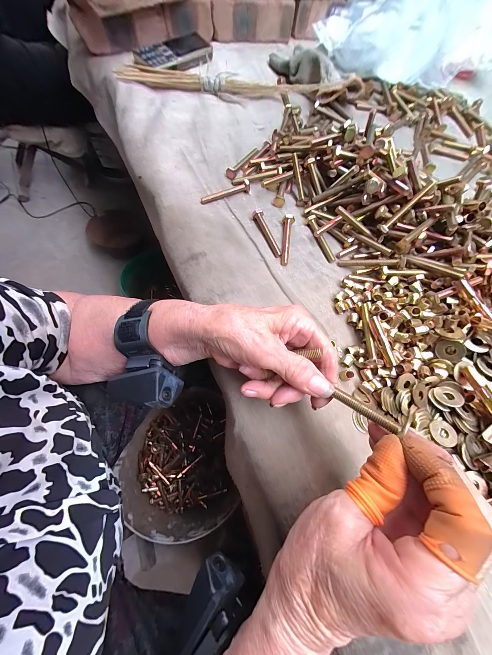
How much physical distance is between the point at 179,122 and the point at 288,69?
223 millimetres

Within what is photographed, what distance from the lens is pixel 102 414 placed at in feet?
0.98

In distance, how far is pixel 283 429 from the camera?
0.21 m

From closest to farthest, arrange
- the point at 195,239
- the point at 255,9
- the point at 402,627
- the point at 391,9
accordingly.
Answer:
1. the point at 402,627
2. the point at 195,239
3. the point at 391,9
4. the point at 255,9

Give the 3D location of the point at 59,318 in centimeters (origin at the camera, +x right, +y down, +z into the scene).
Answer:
(-18.3, -0.9, 23.7)

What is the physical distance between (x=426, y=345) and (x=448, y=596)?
7.49 inches

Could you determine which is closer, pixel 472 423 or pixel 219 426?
pixel 472 423

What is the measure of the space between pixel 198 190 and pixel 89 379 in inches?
10.29

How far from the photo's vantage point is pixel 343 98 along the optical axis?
0.39 metres

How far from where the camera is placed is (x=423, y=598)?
0.298ft

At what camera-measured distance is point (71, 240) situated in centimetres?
85.6

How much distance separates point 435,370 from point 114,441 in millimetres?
398

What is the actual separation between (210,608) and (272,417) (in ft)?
0.43

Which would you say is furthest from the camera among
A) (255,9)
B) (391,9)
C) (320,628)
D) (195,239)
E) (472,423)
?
(255,9)

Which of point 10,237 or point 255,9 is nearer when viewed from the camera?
point 255,9

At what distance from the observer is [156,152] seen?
327 mm

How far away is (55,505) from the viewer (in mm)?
205

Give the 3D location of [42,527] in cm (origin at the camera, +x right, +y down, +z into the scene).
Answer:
(-15.8, 15.5, 18.8)

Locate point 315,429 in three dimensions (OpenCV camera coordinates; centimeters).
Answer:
(5.9, 8.7, 20.6)

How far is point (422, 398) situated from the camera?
0.22 metres

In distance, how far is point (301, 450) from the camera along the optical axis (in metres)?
0.20

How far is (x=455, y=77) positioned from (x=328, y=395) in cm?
70.7

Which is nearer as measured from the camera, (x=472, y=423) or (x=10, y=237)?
(x=472, y=423)
